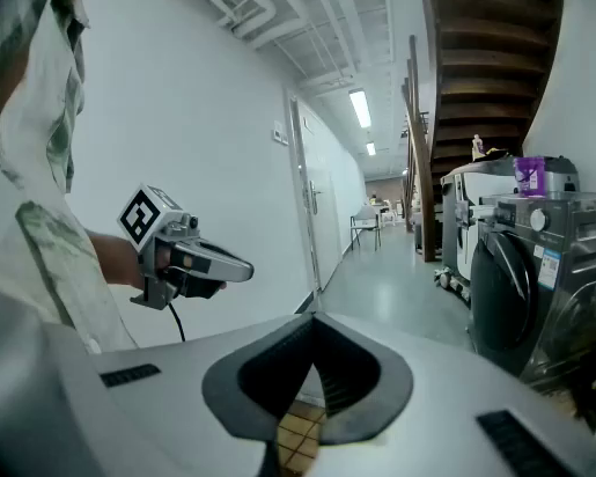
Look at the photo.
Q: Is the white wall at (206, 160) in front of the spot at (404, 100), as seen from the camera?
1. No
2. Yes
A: 2. Yes
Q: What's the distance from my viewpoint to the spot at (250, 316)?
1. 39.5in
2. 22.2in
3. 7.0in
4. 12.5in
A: 1. 39.5in
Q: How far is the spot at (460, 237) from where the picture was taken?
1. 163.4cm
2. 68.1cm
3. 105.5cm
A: 3. 105.5cm
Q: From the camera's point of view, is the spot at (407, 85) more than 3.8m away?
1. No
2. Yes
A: 1. No
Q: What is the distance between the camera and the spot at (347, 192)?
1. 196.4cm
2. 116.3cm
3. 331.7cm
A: 3. 331.7cm
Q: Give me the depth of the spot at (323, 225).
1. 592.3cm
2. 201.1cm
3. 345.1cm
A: 2. 201.1cm
